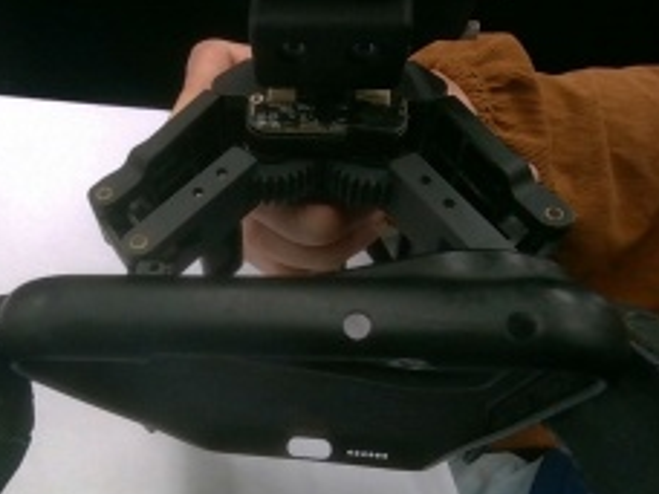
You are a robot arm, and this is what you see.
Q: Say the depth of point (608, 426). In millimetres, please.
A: 89 millimetres
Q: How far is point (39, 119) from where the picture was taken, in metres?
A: 0.473 metres
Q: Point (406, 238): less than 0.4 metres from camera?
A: yes
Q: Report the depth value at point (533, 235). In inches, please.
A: 7.1 inches
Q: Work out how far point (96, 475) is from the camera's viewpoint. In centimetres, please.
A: 22.6 centimetres
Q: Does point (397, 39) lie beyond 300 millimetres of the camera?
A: no
